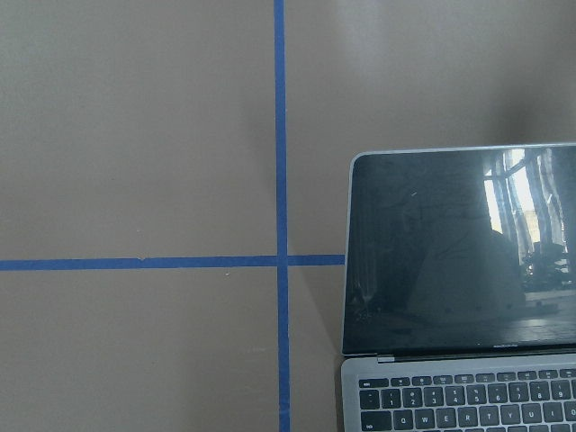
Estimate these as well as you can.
pixel 388,19 z distance from camera = 425 mm
range to pixel 472,77 = 417 mm
larger camera distance pixel 56,268 or pixel 432,291 = Pixel 56,268
pixel 59,103 depth from viewpoint = 420 mm
pixel 196,408 distance to camera = 385 mm
range to pixel 387,373 = 382 mm
pixel 472,77 → pixel 388,19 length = 103 mm
